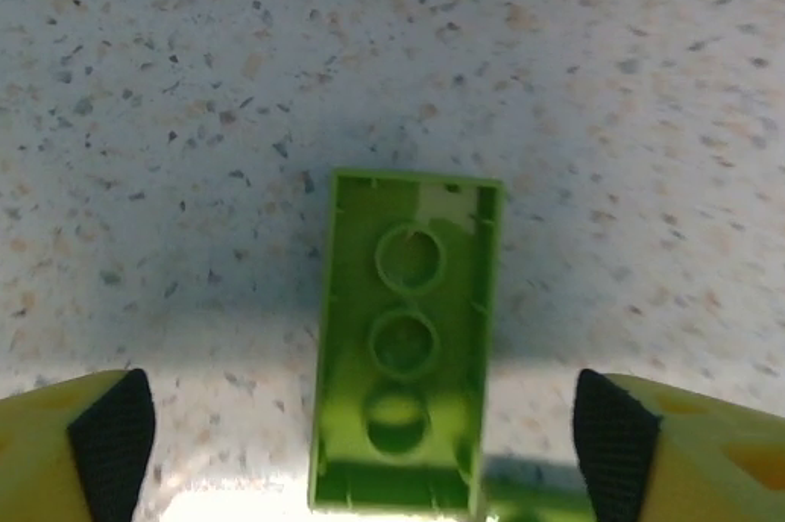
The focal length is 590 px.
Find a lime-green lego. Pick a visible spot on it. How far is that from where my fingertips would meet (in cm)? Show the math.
Where the fingertips would meet: at (363, 402), depth ≈ 9.3 cm
Lime-green lego: at (410, 266), depth ≈ 11.1 cm
Forward = object depth − fingertip depth = 11.1 − 9.3 = 1.8 cm
Right of the fingertips ≈ 0.9 cm
Down from the fingertips ≈ -1.9 cm
Total distance = √(forward² + right² + down²) = √(1.8² + 0.9² + (-1.9)²) = 2.8 cm
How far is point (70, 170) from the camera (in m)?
0.119
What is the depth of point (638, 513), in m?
0.073
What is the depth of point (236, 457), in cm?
12.2
